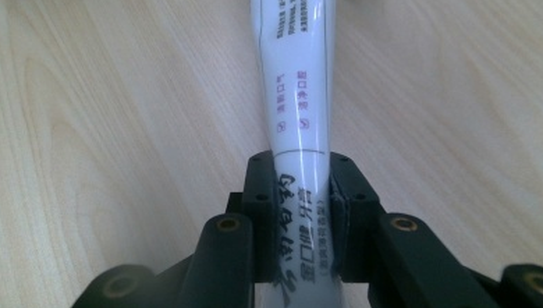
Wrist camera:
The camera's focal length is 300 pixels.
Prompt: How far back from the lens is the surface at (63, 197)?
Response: Maybe 0.137 metres.

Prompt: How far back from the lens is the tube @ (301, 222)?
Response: Maybe 0.082 metres.

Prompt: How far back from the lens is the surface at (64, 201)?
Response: Maybe 0.136 metres.

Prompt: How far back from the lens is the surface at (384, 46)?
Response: Maybe 0.153 metres.

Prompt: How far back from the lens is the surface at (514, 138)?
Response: Maybe 0.135 metres.

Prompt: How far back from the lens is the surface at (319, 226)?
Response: Maybe 0.082 metres.

